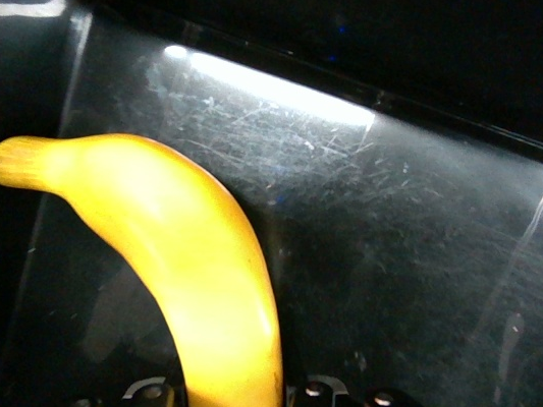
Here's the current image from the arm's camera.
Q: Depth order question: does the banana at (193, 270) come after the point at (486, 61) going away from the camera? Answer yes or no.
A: Yes
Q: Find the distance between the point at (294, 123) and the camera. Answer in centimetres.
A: 14.2 centimetres
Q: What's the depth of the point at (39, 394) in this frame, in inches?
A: 8.9 inches
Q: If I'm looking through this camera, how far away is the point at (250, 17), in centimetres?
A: 12.3 centimetres
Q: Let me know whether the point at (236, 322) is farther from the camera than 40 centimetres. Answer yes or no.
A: No
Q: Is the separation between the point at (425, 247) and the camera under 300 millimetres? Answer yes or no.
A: Yes
